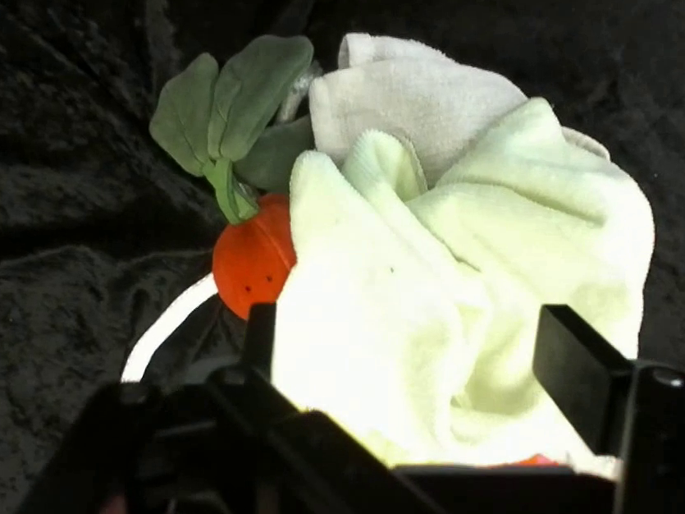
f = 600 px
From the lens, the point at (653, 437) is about 98 millimeters away.
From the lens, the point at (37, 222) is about 405 millimeters away.
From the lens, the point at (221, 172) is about 313 millimeters away.
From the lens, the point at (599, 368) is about 149 millimeters away.
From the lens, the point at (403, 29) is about 370 millimeters away.
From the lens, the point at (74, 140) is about 390 millimeters away.
